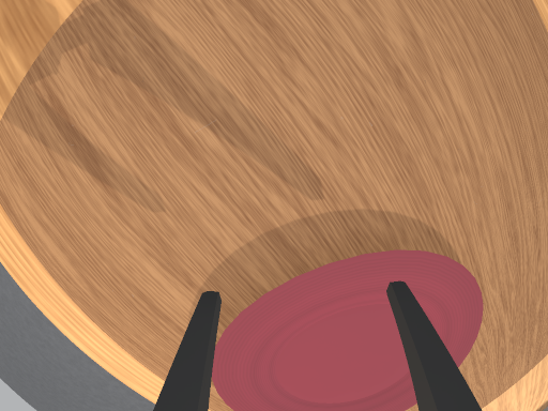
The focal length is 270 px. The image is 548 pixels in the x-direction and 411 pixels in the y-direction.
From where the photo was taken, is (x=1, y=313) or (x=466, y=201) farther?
(x=1, y=313)

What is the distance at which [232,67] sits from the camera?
11.3cm

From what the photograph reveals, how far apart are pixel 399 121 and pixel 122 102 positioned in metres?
0.141

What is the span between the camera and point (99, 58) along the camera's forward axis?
107mm

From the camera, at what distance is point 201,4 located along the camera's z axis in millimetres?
102

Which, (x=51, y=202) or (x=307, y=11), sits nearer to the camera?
(x=307, y=11)

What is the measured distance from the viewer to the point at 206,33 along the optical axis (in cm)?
10.7

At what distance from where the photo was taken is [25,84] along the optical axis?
10.6 centimetres

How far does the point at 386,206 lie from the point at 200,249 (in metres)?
0.103

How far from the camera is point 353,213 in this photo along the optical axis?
0.136 meters

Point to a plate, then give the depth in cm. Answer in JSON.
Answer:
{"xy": [343, 335], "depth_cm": 15.9}

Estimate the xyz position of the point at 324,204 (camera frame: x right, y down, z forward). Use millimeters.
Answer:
(26, 0, 134)

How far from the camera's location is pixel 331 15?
10.5 cm

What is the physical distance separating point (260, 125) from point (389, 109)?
0.210ft

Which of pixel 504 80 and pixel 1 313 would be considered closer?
pixel 504 80

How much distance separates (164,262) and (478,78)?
8.36 inches

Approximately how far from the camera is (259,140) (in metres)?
0.124

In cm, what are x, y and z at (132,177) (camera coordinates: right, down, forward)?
(-7.4, -1.5, 12.8)
